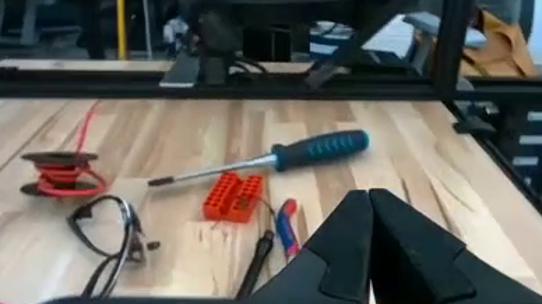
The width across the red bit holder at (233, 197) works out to 5.1 centimeters.
